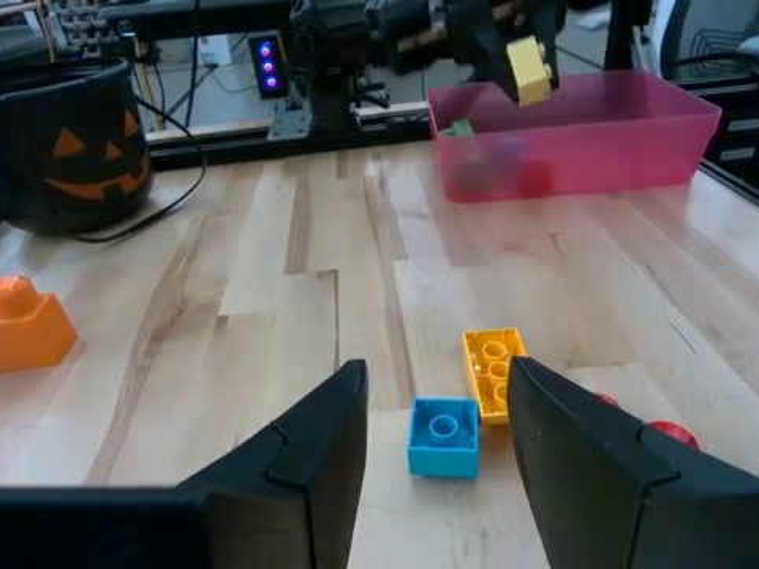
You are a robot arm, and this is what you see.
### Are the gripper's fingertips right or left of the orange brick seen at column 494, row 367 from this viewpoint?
left

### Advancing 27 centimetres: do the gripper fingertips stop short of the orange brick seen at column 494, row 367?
no

